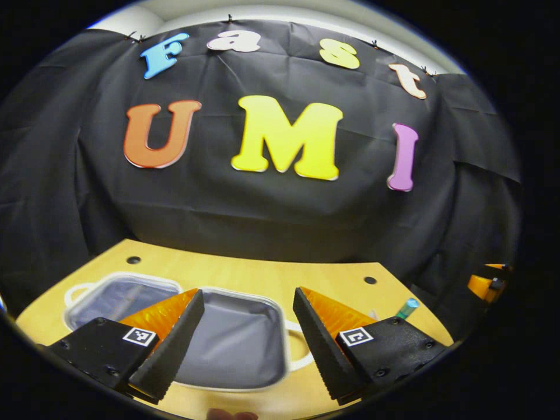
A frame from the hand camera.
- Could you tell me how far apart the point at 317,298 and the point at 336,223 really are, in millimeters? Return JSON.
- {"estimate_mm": 511}
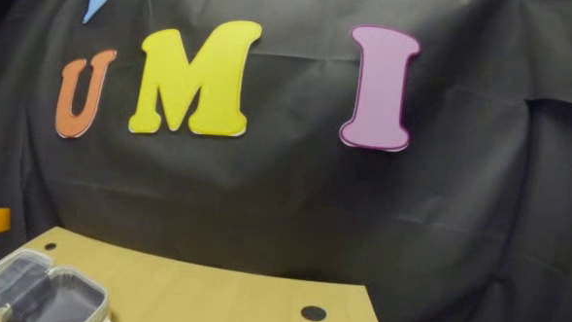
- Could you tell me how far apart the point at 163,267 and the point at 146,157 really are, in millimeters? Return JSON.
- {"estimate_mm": 318}
